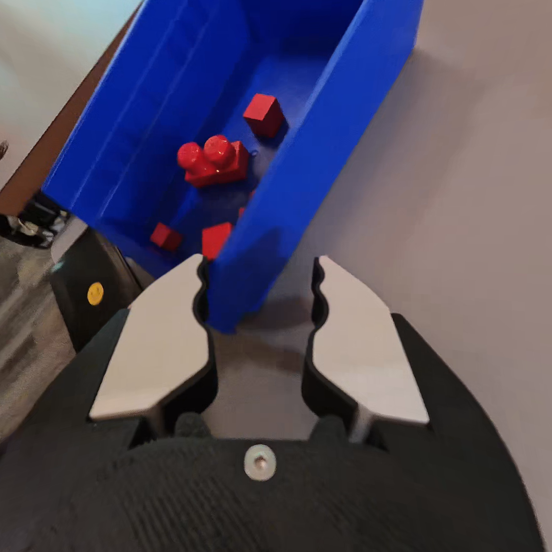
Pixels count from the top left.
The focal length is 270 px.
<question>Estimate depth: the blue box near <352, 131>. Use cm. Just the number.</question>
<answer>20.5</answer>
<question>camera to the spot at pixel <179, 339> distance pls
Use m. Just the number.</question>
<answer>0.080</answer>
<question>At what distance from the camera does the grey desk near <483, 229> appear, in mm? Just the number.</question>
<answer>192</answer>
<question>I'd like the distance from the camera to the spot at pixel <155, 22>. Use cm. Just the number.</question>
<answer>23.8</answer>
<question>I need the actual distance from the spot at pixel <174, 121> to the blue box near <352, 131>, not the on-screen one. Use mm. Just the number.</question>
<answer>195</answer>
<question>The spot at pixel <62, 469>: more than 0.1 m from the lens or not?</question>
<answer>no</answer>
